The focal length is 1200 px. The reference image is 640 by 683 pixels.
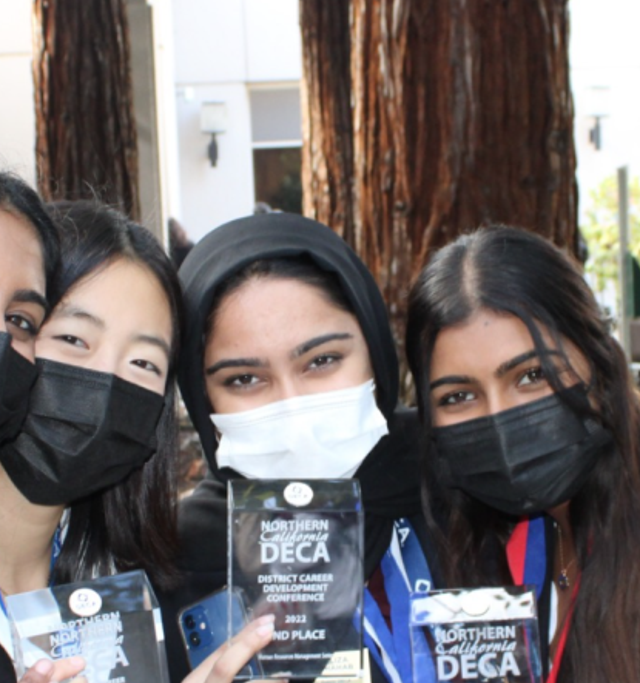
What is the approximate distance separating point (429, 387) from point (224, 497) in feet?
1.75

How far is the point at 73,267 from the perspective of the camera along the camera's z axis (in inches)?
93.9

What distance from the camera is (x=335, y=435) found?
249 cm

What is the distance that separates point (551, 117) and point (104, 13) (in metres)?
4.66

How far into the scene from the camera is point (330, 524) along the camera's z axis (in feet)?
7.48

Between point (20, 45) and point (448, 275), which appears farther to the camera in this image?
point (20, 45)

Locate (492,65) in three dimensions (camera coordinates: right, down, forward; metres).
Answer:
(0.57, -0.92, 4.04)

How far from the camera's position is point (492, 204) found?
4.04m

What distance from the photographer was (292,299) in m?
2.53

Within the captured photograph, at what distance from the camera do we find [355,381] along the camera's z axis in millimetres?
2544

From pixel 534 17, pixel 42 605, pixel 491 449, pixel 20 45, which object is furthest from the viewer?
pixel 20 45

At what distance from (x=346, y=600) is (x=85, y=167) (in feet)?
20.1

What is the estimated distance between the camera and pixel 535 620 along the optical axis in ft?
7.16

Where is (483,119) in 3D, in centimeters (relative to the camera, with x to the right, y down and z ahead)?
(54, -74, 403)

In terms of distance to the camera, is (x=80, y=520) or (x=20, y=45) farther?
(x=20, y=45)

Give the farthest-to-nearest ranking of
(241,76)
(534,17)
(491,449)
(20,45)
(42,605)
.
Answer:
(241,76) → (20,45) → (534,17) → (491,449) → (42,605)

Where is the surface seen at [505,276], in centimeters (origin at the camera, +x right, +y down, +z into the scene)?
(38, -13, 249)

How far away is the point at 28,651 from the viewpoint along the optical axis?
6.55 feet

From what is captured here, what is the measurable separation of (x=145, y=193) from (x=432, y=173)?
9.69m

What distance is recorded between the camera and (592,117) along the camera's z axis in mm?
19729

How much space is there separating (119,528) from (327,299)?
0.66 metres

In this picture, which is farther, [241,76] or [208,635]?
[241,76]

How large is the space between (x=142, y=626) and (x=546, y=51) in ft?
8.86
